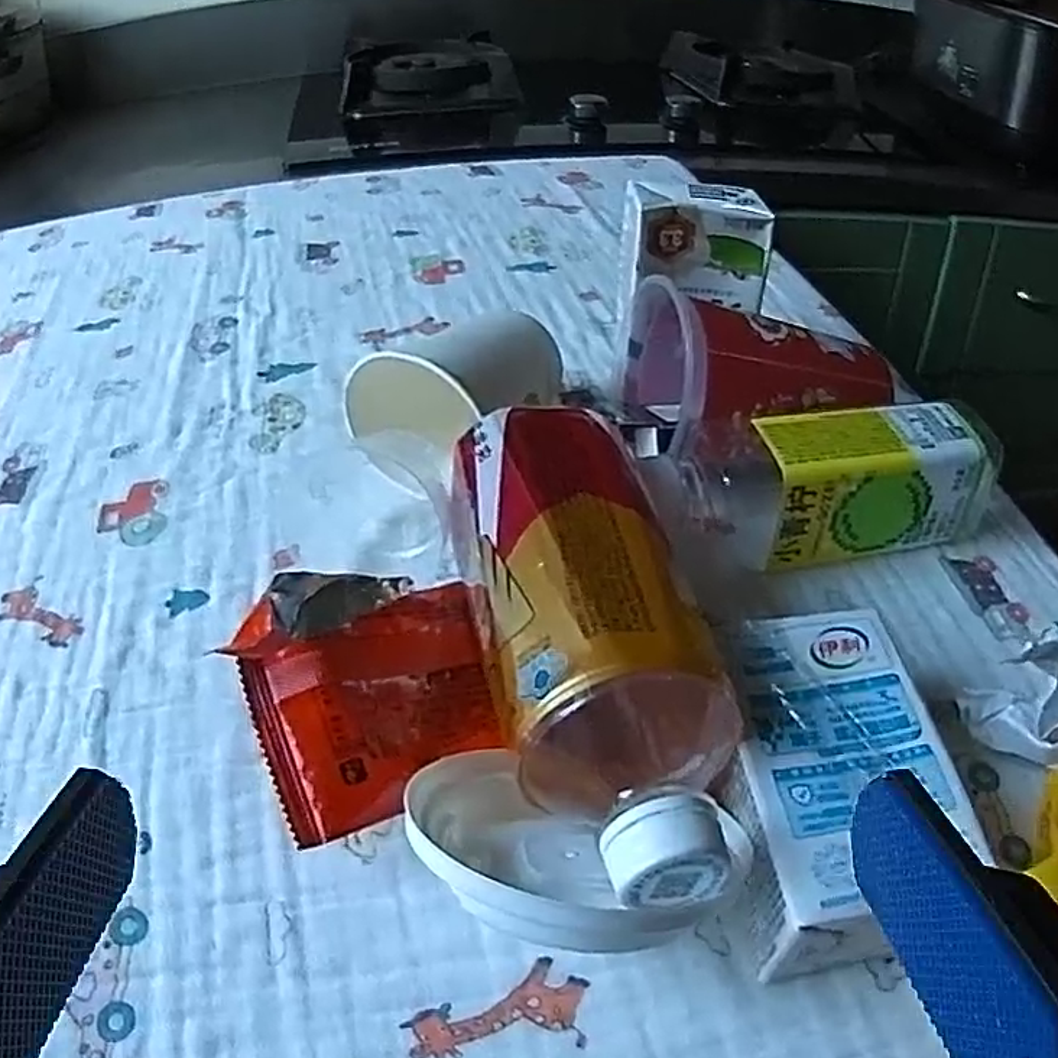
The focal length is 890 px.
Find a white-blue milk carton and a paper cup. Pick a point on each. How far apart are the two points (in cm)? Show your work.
White-blue milk carton: at (836, 713), depth ~ 24.8 cm
Paper cup: at (411, 405), depth ~ 36.7 cm
Offset in the image plane ~ 17.3 cm
Depth offset = 36.7 - 24.8 = 11.9 cm
Distance = sqrt(offset in the image plane**2 + depth offset**2) = sqrt(17.3**2 + 11.9**2) = 21.0 cm
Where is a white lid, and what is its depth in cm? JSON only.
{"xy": [515, 895], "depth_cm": 18.9}
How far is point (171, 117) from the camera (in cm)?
98.0
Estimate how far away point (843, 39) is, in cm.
117.1
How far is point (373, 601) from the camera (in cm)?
29.4
